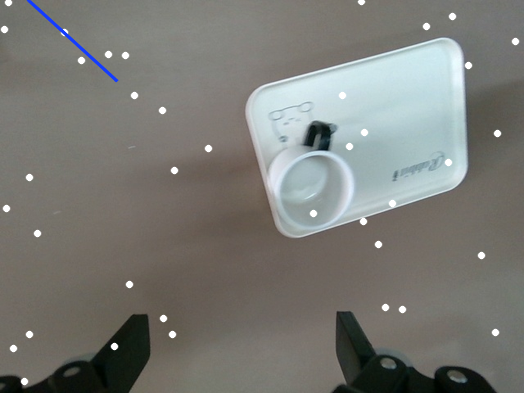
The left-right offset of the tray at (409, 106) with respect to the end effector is 22 cm right.
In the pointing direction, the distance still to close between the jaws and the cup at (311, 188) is 30 cm.
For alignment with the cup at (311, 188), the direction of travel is right.
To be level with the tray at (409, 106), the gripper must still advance 30 cm.
